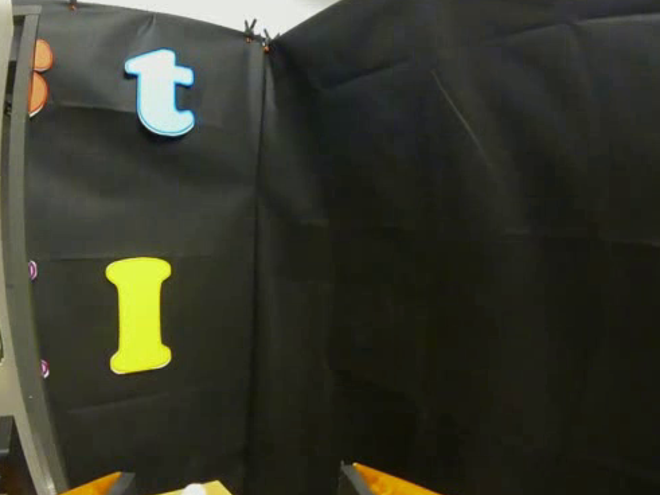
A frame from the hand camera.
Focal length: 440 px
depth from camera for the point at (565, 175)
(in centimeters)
65.7 centimeters.
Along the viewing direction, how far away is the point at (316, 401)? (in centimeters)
117.7 centimeters.
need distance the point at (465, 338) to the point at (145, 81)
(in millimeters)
1032 millimeters.
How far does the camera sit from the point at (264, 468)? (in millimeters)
1354 millimeters.
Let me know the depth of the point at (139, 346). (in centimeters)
102.1 centimeters.
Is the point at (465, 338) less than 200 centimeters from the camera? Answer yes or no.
Yes.
